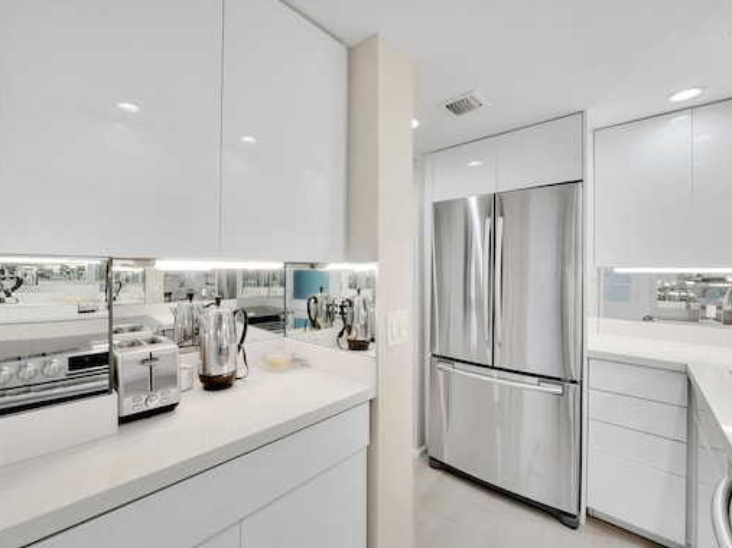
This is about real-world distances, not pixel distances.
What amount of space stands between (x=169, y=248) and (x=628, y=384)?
2.33 m

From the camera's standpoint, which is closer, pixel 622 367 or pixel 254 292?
pixel 254 292

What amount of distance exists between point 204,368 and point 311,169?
2.89 feet

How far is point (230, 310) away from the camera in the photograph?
1338 mm

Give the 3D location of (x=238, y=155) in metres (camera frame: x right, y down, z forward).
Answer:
(-0.44, -0.41, 1.13)

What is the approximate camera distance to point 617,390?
2019mm

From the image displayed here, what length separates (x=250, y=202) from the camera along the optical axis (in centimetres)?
117

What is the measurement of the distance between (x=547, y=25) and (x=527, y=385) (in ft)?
6.05

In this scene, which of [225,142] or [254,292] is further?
[254,292]

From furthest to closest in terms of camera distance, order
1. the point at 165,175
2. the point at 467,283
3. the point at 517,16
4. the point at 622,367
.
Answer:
the point at 467,283 > the point at 622,367 > the point at 517,16 > the point at 165,175

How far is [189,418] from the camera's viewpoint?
105 centimetres

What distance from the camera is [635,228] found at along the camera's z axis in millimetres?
2336

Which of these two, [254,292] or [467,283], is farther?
[467,283]

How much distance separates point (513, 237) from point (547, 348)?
0.69 meters

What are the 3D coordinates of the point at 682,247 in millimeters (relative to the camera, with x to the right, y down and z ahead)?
(1861, -165, 2196)

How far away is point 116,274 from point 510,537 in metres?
2.36

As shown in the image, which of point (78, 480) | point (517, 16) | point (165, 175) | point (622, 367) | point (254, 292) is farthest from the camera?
point (622, 367)

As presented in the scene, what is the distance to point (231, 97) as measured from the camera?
1.10 m

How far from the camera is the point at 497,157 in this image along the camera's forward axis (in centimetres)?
236

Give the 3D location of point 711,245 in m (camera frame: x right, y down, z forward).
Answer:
(1.95, -0.17, 2.12)

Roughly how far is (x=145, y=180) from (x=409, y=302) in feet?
3.66

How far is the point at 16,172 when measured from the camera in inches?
28.4

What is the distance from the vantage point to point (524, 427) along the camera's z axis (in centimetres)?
220
